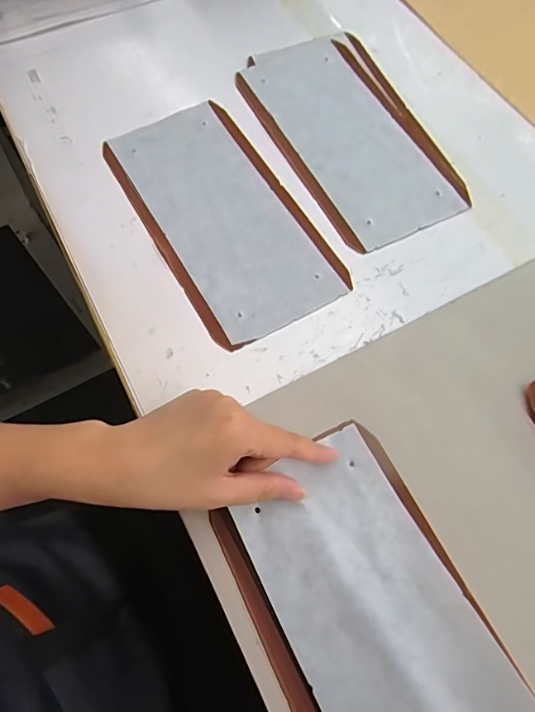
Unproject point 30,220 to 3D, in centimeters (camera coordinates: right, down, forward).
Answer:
(-30.8, -17.5, 61.4)

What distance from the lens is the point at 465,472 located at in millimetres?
333

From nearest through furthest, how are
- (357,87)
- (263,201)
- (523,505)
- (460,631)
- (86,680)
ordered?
(460,631) < (523,505) < (86,680) < (263,201) < (357,87)

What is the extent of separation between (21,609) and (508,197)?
1.798 feet

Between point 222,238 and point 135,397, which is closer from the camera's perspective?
point 135,397

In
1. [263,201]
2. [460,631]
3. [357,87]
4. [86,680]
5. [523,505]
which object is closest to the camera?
[460,631]

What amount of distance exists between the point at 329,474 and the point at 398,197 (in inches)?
10.24

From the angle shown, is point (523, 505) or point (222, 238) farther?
point (222, 238)

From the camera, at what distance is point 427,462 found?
33.9 cm

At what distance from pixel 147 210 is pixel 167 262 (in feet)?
0.213

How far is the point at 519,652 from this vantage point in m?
0.314

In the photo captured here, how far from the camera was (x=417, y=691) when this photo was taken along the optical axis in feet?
0.870

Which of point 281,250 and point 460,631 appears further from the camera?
point 281,250

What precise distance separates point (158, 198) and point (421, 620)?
1.273 ft

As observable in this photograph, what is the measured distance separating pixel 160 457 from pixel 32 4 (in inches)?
22.07

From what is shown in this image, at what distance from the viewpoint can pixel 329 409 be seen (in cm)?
35.3

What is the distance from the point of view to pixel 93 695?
0.353 m

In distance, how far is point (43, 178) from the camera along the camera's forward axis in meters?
0.442

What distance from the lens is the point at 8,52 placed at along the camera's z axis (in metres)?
0.500

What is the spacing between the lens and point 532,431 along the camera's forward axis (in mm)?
344

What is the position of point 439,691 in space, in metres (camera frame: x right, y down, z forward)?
(0.096, 0.187, 0.264)

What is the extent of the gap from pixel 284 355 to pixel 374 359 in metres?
0.070

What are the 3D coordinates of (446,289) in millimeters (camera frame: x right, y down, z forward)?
(150, -55, 398)
